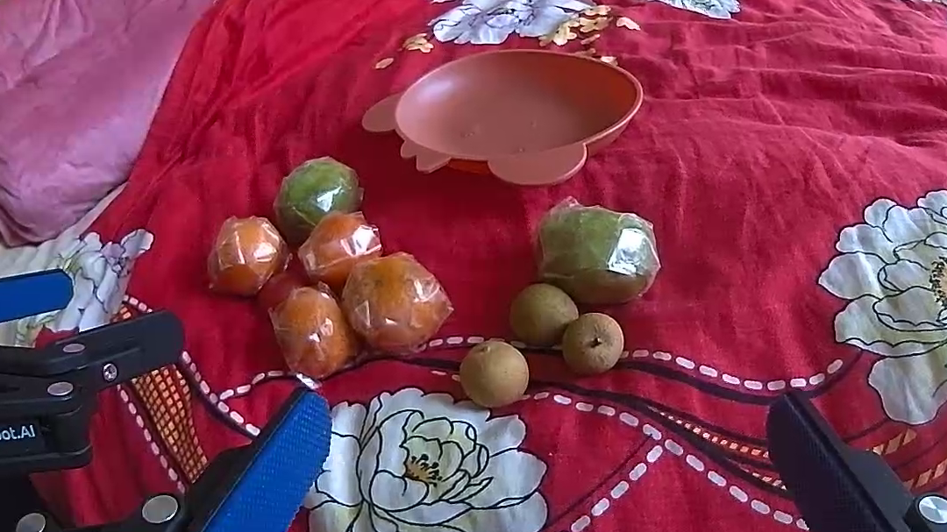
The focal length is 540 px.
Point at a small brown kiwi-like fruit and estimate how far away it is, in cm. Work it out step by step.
Location: (494, 374)
Edges: (463, 389), (525, 359)
Span in the image = √((525 − 463)² + (389 − 359)²) = 69 px
Physical span ≈ 2.6 cm
Distance from the camera = focal length × physical span / span in the image = 540 × 2.6 / 69 = 20.3 cm
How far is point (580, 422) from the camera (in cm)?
18.2
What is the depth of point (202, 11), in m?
0.400
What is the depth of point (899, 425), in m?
0.157
